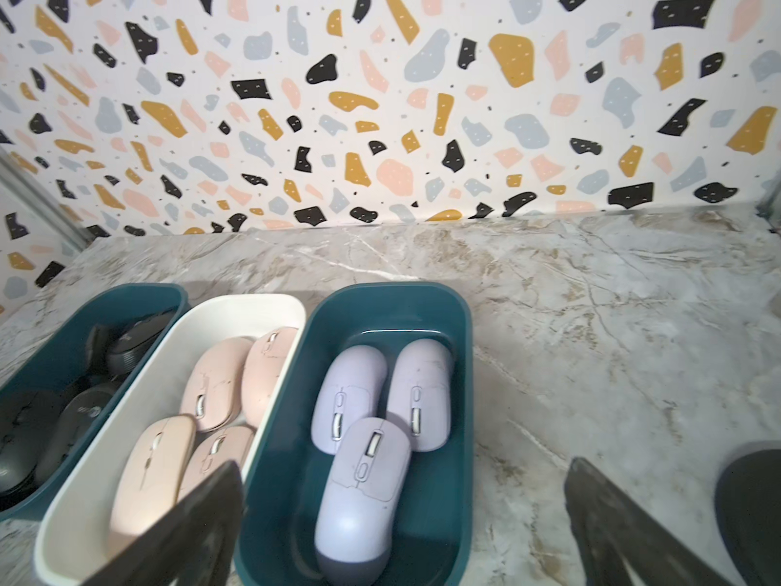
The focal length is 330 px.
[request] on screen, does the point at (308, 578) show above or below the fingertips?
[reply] In the 2D image, the point at (308, 578) is below the fingertips.
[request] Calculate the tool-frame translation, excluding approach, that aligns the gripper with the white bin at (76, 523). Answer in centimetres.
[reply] Shift 26.5 centimetres left and 18.4 centimetres down.
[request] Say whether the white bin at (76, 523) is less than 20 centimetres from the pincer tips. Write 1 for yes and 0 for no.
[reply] 0
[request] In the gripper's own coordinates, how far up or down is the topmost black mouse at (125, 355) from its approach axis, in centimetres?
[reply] You'd move 12.7 centimetres down.
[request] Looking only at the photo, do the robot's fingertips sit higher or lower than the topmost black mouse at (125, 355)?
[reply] In the photo, the robot's fingertips appear lower than the topmost black mouse at (125, 355).
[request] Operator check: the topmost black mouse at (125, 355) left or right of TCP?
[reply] The topmost black mouse at (125, 355)? left.
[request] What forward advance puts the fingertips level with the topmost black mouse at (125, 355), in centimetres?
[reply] About 22.3 centimetres.
